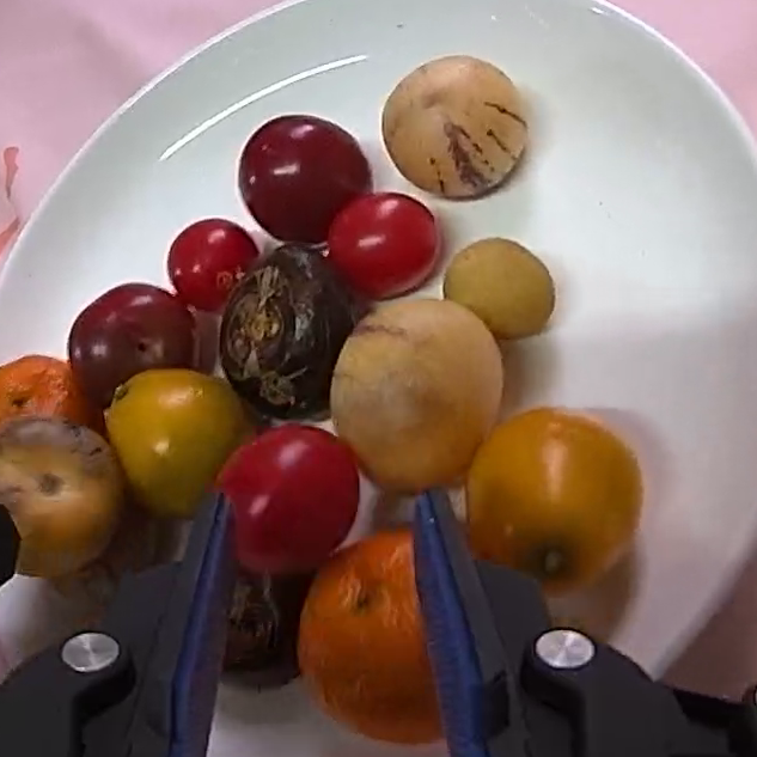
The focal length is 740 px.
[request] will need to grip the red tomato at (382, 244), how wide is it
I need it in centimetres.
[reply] 3.0 cm wide.
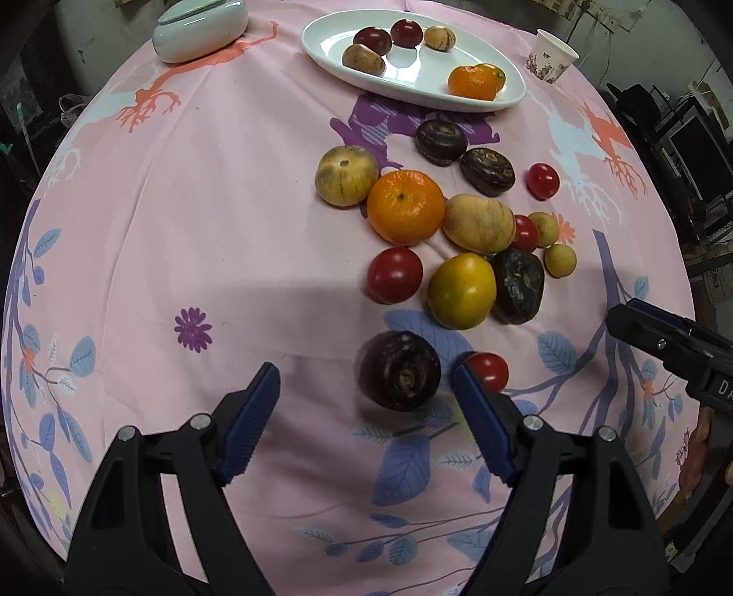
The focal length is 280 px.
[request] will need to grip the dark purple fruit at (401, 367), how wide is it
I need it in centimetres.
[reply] 4.1 cm wide.
